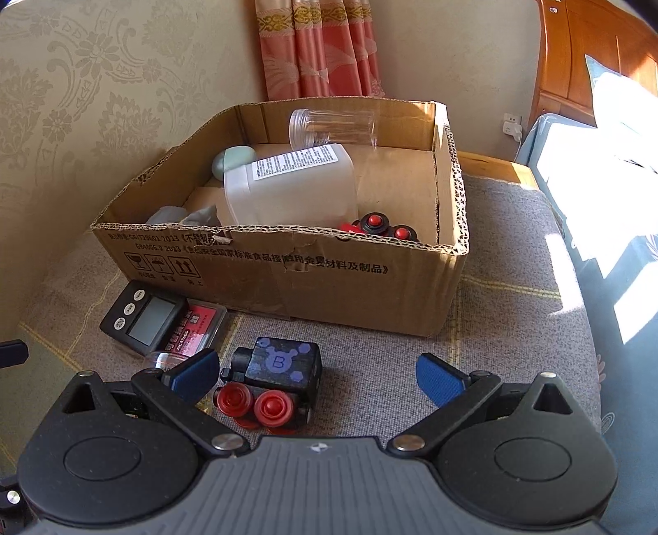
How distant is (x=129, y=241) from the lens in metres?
0.183

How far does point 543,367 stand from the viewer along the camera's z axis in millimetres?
159

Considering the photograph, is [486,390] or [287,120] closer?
[486,390]

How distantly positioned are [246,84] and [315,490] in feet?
2.775

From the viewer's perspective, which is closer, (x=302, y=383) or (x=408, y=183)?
(x=302, y=383)

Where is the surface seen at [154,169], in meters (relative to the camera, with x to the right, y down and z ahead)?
(-0.152, -0.105, 0.241)

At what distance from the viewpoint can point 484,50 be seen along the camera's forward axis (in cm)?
83.7

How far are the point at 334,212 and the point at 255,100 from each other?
713 millimetres

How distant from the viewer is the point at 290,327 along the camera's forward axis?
0.669ft

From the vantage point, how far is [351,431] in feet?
0.511

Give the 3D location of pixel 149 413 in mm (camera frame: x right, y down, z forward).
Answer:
(-49, 38, 73)

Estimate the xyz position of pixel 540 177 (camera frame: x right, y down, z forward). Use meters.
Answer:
(0.782, -0.369, 0.827)

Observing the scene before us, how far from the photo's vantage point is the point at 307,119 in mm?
297

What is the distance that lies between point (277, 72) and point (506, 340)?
2.669 feet

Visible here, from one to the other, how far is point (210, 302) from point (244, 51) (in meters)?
0.722

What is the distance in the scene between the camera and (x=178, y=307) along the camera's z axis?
201mm

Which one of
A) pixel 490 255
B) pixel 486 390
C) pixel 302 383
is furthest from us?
pixel 490 255

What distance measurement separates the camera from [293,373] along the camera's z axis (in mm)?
153

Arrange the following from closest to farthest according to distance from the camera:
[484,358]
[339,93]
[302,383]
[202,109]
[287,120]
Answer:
[302,383] < [484,358] < [287,120] < [202,109] < [339,93]

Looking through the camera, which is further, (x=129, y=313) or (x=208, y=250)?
(x=129, y=313)

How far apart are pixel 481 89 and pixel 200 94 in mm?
1132

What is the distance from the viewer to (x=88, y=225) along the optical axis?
0.343 metres

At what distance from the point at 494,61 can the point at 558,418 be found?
140.8 cm
